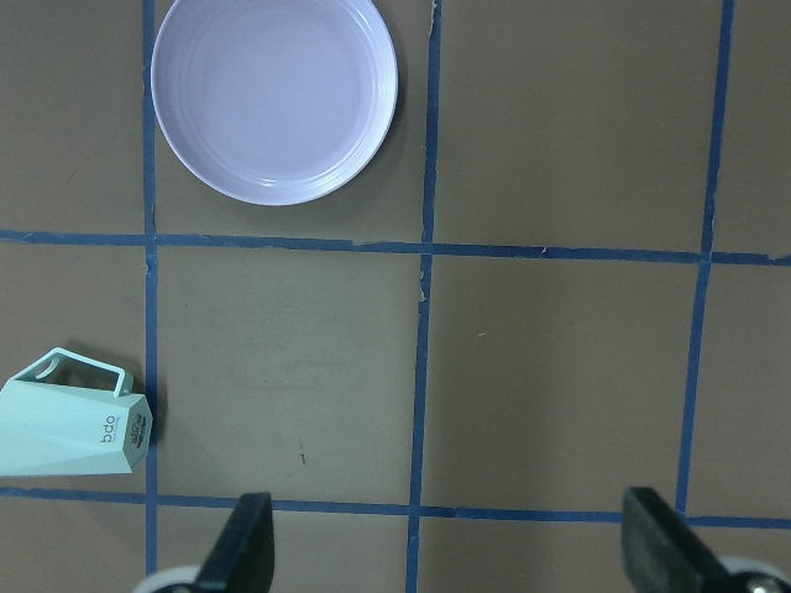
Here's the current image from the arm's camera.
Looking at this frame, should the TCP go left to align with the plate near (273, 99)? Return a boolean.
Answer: true
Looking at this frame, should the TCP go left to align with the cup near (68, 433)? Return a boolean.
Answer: true
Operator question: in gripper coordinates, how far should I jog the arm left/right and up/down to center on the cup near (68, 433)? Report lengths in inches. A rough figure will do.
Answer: left: 11, down: 3
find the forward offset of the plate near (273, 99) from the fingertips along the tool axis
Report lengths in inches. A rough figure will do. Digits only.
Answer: 14
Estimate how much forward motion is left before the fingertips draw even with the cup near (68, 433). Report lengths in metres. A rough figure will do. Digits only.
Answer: 0.28
